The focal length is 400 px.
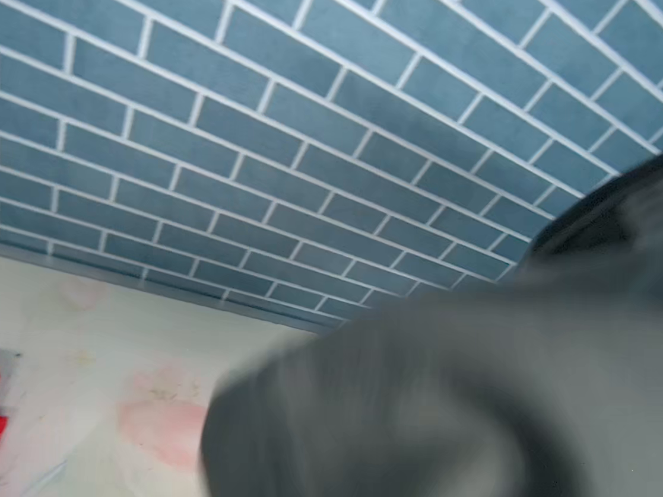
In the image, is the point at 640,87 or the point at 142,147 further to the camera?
the point at 640,87

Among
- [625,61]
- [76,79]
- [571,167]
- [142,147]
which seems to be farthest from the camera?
[571,167]

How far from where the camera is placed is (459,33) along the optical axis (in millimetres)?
452

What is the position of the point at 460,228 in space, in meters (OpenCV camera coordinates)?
(0.185, -0.022, 0.637)

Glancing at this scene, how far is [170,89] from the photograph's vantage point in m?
0.41

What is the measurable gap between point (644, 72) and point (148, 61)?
0.54 meters

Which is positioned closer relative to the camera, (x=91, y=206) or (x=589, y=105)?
(x=91, y=206)

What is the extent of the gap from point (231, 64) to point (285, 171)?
0.438 ft

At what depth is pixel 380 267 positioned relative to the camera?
2.140 ft

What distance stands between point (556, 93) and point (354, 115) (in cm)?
23.5

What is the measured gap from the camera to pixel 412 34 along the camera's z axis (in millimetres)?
439

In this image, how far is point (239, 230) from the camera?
544mm

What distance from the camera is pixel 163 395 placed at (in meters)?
0.43

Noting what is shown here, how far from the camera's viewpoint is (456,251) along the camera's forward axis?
666mm

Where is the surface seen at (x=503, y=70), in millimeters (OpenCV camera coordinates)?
(179, -175, 490)

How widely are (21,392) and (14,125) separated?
0.26 metres

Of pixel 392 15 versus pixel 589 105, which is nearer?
pixel 392 15

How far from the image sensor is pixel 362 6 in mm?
409

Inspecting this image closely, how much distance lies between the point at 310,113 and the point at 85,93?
9.22 inches

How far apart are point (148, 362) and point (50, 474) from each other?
0.15m

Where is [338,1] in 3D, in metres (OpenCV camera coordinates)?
(0.001, -0.210, 0.401)

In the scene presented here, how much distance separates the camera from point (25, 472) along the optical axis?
0.30m

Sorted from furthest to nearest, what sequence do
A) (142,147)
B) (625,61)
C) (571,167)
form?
1. (571,167)
2. (625,61)
3. (142,147)
